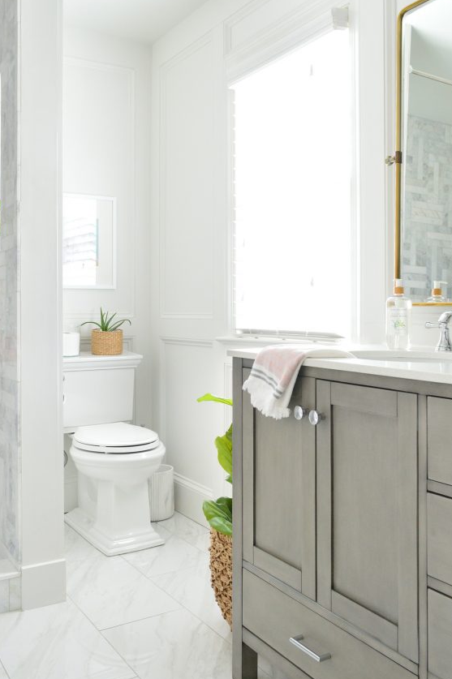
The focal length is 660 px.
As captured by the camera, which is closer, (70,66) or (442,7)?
(442,7)

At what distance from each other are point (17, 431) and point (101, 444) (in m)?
0.52

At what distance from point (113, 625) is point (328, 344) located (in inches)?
47.1

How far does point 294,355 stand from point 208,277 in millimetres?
1668

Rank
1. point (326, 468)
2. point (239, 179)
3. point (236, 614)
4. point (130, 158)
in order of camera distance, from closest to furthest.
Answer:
point (326, 468) → point (236, 614) → point (239, 179) → point (130, 158)

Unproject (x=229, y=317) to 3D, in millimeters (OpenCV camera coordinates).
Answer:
(15, -100, 2975)

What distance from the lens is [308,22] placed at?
7.87ft

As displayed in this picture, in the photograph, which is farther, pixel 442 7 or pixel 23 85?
pixel 23 85

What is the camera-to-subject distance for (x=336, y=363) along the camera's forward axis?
1430 mm

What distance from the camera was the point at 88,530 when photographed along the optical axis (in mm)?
3020

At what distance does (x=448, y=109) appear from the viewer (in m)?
1.84

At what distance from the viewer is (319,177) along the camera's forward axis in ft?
7.98

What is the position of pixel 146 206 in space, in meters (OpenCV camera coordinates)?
(-0.45, -0.75, 3.66)

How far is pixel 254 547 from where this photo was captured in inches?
68.7

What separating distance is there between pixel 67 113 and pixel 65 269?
81 cm

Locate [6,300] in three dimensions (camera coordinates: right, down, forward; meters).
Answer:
(-0.82, -0.15, 2.45)

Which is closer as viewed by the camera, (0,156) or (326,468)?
(326,468)

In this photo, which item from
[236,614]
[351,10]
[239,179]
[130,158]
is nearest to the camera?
[236,614]

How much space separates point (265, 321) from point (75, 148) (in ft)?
4.92

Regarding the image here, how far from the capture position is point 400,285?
1.97 m

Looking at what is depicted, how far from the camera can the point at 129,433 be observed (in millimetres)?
2928

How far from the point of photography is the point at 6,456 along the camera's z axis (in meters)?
2.45

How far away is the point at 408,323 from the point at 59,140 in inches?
54.7
